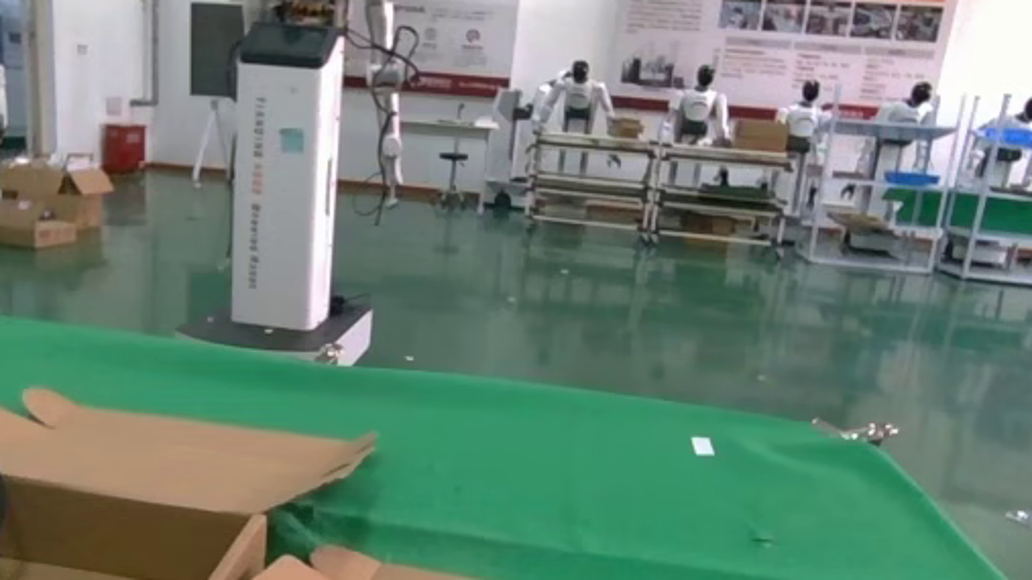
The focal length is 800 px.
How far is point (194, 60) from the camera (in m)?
6.886
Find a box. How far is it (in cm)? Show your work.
Location: (756, 135)
Edge pixels: (735, 133), (785, 138)
Apparent span = sqrt((785 - 735)^2 + (138 - 133)^2) = 50 px
Real span ≈ 37.1 cm
Depth = focal length * real span / apparent span = 800 * 37.1 / 50 = 593.6 cm
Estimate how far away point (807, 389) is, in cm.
326.1
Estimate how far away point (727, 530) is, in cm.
55.8
